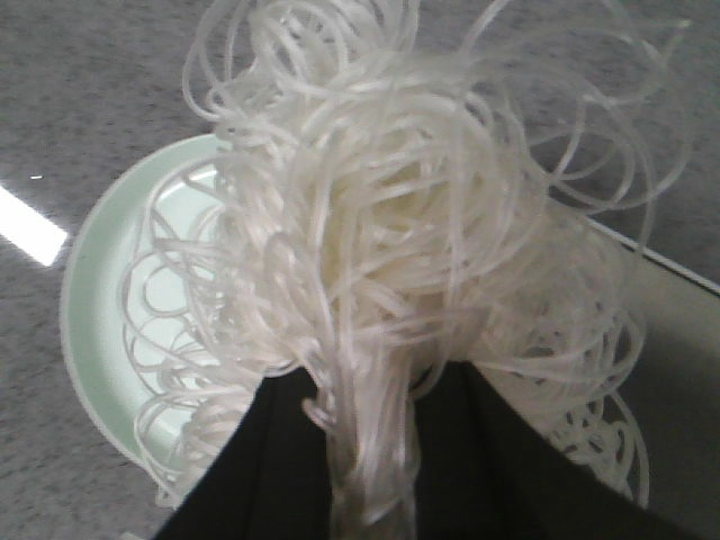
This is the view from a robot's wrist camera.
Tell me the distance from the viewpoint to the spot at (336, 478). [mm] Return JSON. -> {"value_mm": 92}
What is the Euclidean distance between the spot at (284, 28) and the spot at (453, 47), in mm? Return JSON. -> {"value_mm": 195}
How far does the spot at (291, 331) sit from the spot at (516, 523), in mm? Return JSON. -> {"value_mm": 55}
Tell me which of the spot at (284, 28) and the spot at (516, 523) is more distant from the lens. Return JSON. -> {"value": "spot at (284, 28)"}
